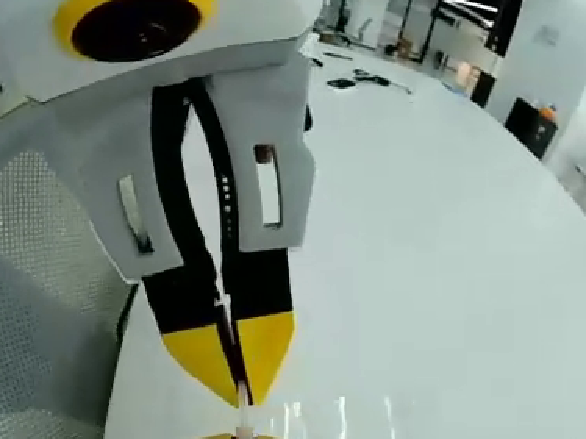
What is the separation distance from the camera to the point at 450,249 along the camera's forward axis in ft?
1.270

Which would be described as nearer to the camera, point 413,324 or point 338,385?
point 338,385

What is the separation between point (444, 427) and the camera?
0.209 meters

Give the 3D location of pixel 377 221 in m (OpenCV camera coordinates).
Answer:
(0.101, 0.000, 0.387)

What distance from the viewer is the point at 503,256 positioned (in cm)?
41.8

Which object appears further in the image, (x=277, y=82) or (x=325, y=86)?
(x=325, y=86)

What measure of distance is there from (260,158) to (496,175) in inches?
29.58

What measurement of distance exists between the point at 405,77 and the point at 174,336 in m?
1.442

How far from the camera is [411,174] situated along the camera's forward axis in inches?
20.21

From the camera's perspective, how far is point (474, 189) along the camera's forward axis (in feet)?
1.827

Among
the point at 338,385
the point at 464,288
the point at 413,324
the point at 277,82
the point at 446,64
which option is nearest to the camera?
the point at 277,82

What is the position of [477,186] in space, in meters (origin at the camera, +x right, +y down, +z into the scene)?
(0.359, -0.078, 0.572)

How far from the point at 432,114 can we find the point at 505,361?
774 mm

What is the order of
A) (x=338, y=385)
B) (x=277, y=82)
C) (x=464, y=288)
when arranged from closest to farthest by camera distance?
1. (x=277, y=82)
2. (x=338, y=385)
3. (x=464, y=288)

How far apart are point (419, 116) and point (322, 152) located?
18.73 inches

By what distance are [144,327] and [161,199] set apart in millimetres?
162

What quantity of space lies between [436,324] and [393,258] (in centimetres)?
8.5

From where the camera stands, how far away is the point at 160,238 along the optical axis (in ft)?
0.324

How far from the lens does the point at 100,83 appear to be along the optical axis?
0.073m

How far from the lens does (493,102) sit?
2444 mm

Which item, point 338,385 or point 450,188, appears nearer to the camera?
point 338,385

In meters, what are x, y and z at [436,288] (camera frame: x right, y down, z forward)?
(0.156, 0.067, 0.326)

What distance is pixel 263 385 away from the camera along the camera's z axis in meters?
0.116
